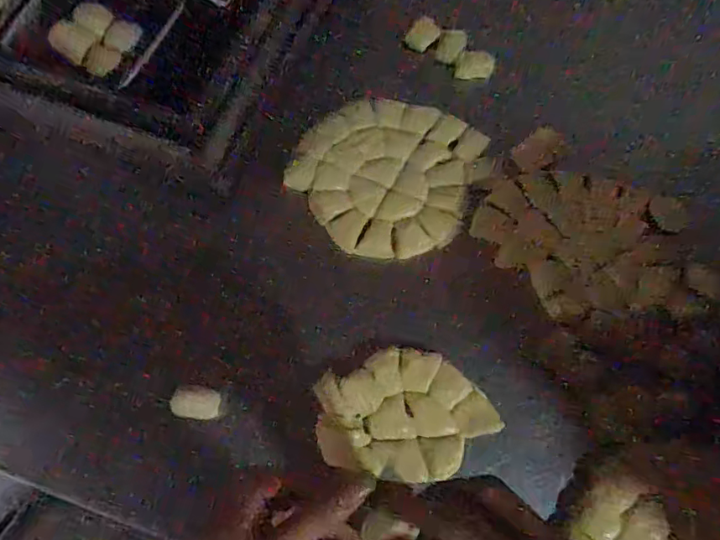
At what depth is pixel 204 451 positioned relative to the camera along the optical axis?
0.454 metres

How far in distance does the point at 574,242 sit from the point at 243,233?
0.333 meters

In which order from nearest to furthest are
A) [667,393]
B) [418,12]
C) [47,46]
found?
[47,46]
[667,393]
[418,12]

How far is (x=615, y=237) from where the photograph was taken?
1.722 feet

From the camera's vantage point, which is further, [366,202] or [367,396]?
[366,202]

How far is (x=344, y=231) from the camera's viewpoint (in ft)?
1.741

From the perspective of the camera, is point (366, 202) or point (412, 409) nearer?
point (412, 409)

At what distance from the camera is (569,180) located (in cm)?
55.5

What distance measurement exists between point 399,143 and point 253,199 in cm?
16.6

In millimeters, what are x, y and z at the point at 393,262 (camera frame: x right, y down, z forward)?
(33, -7, 531)

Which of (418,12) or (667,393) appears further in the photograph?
(418,12)

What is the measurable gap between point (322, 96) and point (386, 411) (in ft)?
1.071

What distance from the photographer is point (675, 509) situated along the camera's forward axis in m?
0.457

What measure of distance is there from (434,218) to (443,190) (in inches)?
1.24

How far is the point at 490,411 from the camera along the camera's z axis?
0.486 m

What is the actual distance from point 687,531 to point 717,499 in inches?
1.47

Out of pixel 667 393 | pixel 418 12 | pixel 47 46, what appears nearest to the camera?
pixel 47 46

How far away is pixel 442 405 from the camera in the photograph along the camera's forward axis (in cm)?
48.6

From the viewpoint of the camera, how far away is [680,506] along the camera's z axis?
459mm

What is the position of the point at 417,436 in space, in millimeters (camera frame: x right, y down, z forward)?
(52, 150, 476)

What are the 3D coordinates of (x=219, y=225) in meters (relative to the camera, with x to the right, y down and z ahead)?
(-0.129, -0.041, 0.487)

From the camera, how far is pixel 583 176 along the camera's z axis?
0.548 meters

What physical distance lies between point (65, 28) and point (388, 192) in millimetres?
320
